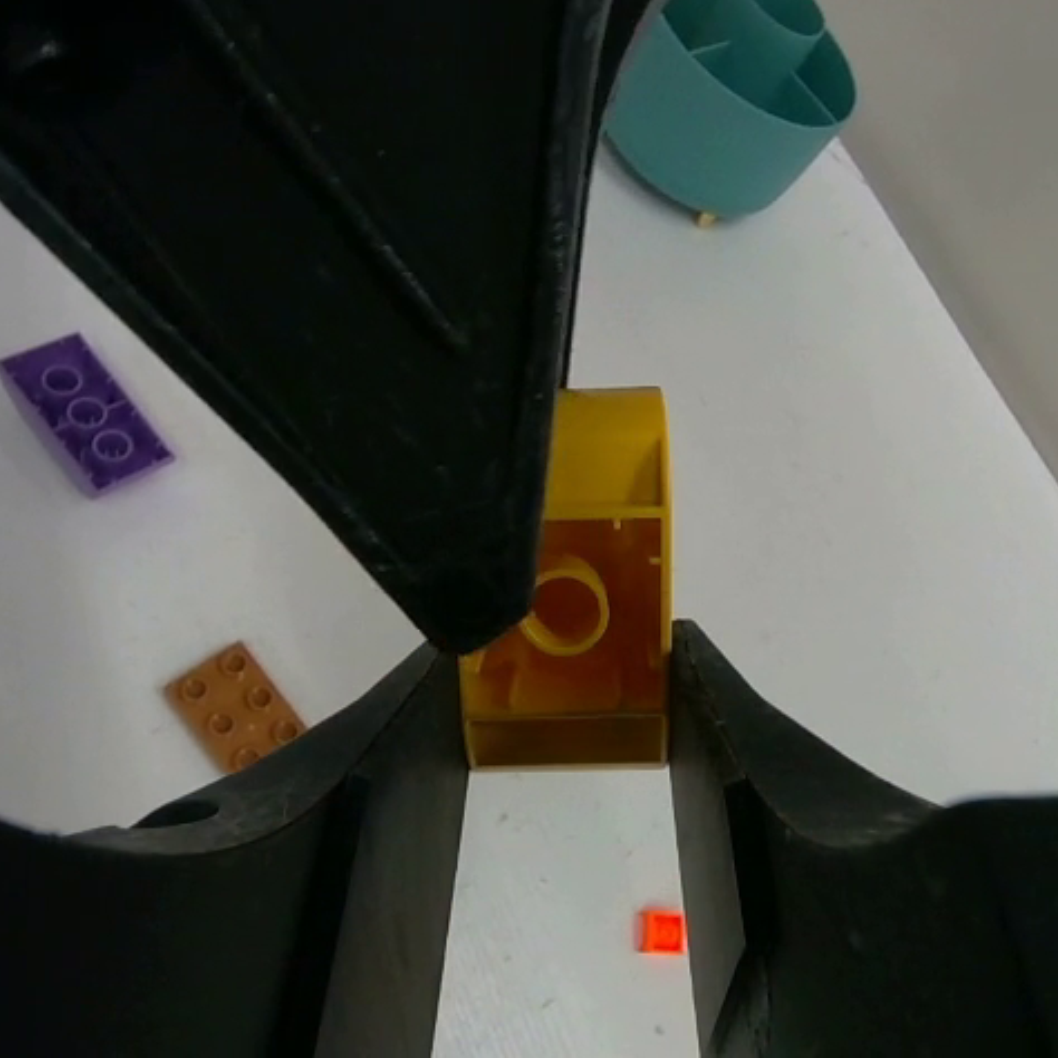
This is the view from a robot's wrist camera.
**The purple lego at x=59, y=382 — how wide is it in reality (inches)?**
The purple lego at x=59, y=382: about 1.3 in.

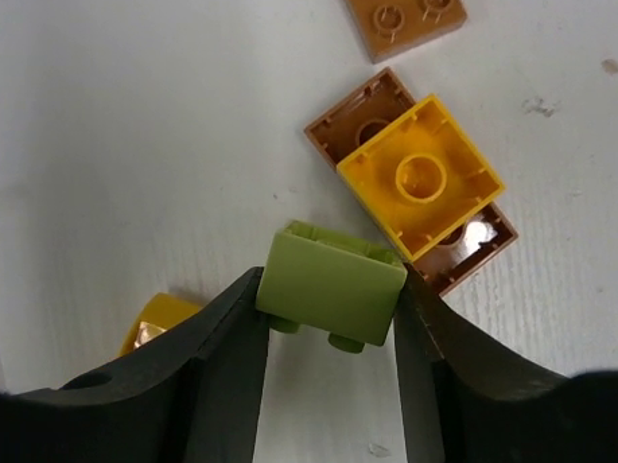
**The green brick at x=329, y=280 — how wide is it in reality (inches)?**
The green brick at x=329, y=280: about 1.2 in.

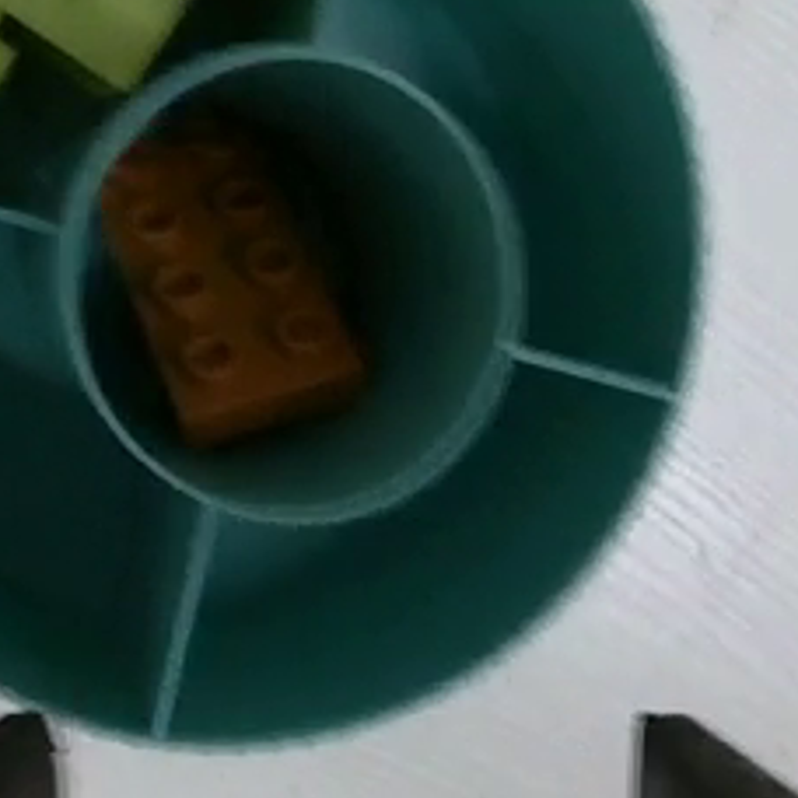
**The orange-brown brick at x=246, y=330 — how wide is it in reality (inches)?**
The orange-brown brick at x=246, y=330: about 1.2 in.

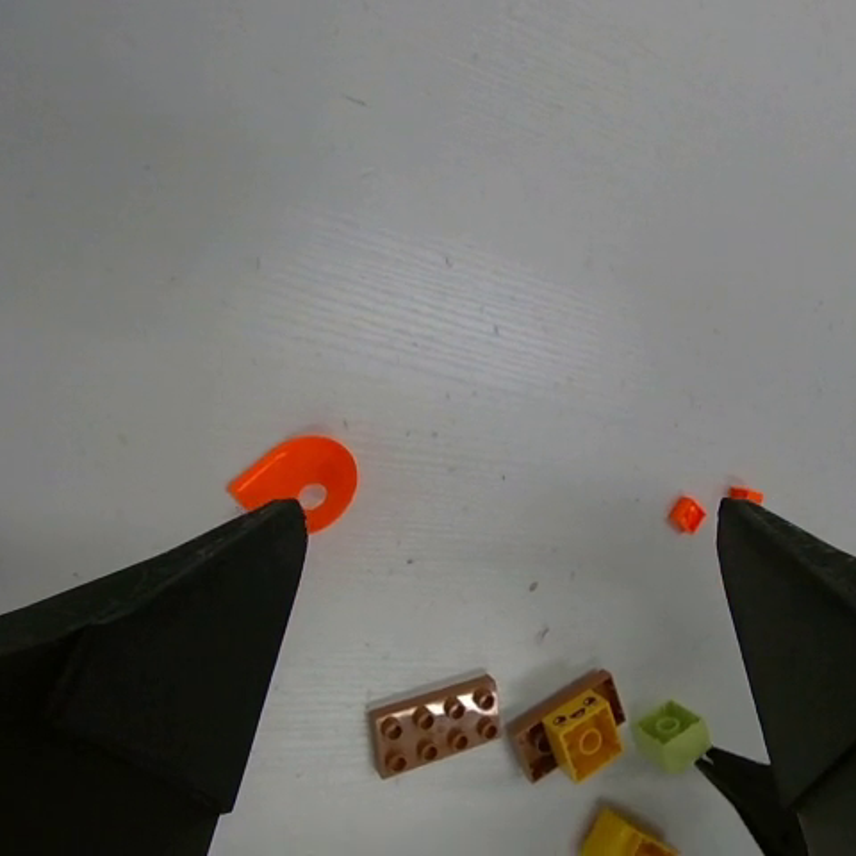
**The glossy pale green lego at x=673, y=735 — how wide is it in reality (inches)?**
The glossy pale green lego at x=673, y=735: about 1.4 in.

